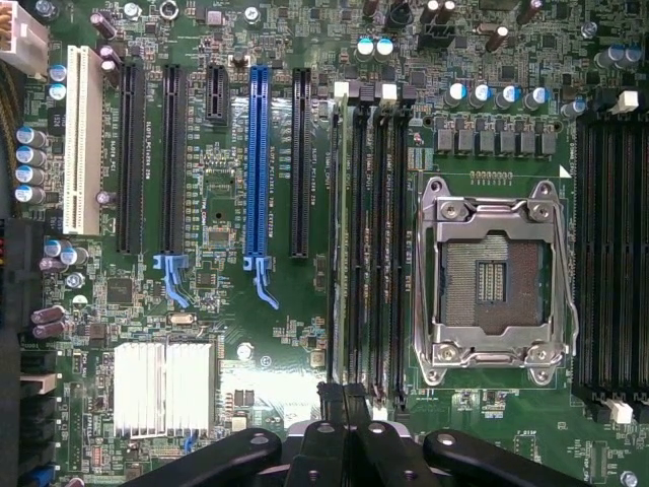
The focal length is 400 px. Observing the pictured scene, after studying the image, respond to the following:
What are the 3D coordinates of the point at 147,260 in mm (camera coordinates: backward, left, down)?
(-198, 88, 6)

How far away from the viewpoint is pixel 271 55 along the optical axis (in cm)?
20.0

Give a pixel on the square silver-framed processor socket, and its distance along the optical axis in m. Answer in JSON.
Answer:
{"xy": [496, 275], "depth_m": 0.201}

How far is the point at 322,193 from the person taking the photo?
201 millimetres

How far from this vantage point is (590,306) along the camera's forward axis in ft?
0.664

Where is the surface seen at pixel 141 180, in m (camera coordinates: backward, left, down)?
(-0.197, 0.090, -0.034)

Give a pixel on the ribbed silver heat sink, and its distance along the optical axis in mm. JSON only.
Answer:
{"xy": [161, 386], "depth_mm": 189}

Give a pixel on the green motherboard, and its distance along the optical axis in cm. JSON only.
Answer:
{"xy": [214, 172], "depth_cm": 19.9}

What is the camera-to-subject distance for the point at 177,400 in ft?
0.620

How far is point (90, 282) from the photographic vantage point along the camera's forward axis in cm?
19.6

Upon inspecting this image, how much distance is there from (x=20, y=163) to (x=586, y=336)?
29.5 cm

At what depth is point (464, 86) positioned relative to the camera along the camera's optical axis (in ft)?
0.668

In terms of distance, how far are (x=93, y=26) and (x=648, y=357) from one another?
1.079 feet

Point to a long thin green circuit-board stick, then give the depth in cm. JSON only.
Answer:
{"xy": [342, 245], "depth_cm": 19.8}

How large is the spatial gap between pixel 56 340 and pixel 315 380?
130mm

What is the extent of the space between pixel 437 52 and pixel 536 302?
0.452 ft

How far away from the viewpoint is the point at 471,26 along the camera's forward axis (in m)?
0.204

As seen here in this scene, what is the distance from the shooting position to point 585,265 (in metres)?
0.202
